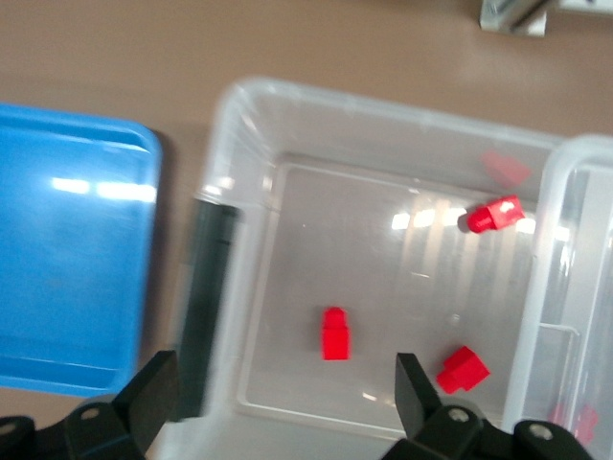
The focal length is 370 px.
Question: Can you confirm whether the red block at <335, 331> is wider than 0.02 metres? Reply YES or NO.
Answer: YES

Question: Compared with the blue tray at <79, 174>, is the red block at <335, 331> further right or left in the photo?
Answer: right

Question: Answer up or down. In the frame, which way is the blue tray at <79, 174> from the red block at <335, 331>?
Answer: up

